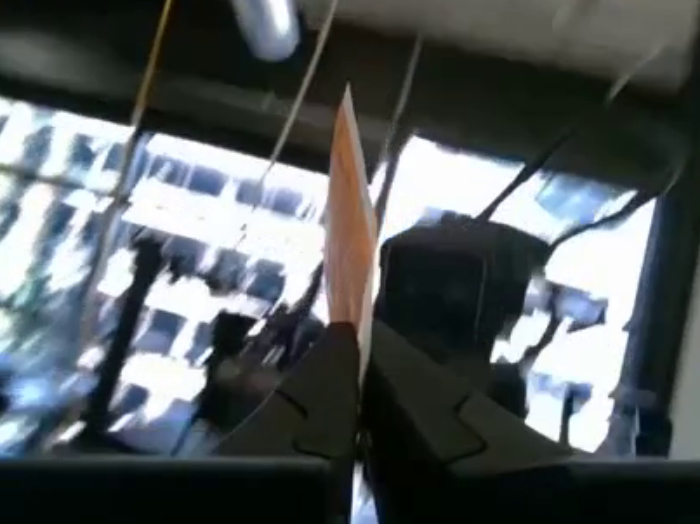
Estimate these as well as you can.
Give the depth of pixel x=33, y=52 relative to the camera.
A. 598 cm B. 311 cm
B. 311 cm
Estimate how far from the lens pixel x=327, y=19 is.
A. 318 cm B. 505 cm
A. 318 cm
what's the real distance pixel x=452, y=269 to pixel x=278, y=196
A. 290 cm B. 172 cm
A. 290 cm
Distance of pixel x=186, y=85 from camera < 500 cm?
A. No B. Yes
B. Yes
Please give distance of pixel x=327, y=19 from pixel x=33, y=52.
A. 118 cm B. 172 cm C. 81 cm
B. 172 cm
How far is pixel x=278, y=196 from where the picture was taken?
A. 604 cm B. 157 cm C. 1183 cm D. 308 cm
D. 308 cm
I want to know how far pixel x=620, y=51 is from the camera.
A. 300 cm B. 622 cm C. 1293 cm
A. 300 cm
